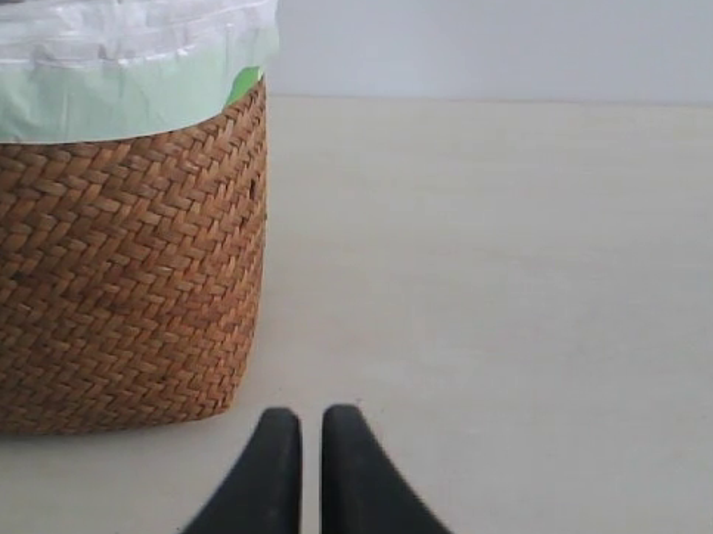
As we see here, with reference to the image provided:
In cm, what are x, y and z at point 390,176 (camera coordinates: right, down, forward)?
(2.5, -6.8, 54.8)

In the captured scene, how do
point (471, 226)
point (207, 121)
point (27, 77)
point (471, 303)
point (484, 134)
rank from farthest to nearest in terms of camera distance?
point (484, 134)
point (471, 226)
point (471, 303)
point (207, 121)
point (27, 77)

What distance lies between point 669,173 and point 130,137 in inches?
16.97

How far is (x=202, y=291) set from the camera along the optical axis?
298 mm

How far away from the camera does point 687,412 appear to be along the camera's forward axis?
35.9 centimetres

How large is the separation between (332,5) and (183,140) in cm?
41.9

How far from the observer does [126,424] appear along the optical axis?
32.9 centimetres

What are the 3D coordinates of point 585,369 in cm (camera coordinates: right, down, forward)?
(11.6, 5.2, 37.9)

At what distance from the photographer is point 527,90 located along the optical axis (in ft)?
2.16

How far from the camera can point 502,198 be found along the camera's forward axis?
520mm

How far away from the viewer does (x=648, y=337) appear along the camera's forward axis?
400mm

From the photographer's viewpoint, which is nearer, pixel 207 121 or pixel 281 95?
pixel 207 121

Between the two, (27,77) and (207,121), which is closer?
(27,77)

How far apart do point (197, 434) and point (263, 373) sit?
0.158 ft

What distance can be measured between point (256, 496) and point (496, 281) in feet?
1.20

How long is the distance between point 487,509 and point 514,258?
188 mm

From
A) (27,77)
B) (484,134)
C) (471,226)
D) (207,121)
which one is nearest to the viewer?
(27,77)

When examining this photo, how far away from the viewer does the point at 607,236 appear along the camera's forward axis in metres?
0.48

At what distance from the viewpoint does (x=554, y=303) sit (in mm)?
422

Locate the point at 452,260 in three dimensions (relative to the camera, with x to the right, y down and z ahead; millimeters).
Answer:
(59, -4, 456)

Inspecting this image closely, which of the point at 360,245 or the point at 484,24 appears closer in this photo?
the point at 360,245

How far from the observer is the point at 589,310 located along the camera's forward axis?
417 millimetres

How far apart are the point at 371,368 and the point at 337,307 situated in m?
0.05
